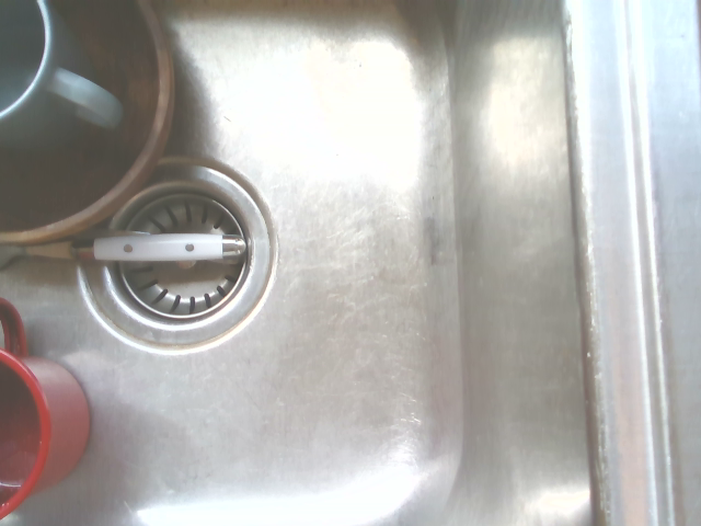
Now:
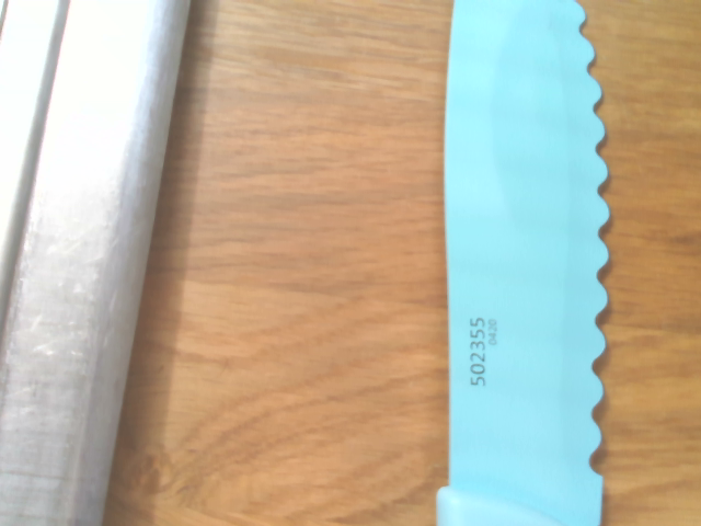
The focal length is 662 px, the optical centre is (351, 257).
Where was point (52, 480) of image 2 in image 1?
out of view
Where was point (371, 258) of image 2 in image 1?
out of view
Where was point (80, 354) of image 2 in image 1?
out of view
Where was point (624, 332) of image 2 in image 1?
out of view
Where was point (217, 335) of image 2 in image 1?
out of view
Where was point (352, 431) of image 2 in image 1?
out of view
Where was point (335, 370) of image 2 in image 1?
out of view
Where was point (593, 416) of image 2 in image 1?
out of view
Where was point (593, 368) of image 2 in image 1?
out of view
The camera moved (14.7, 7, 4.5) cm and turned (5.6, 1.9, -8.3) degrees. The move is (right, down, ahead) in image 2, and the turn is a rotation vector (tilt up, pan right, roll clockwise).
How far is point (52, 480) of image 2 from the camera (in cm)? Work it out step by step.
In image 1: out of view, so can't triangulate
Depth by eye ≈ 13.2 cm
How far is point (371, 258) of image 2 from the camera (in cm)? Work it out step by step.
In image 1: out of view, so can't triangulate
Depth by eye ≈ 15.2 cm
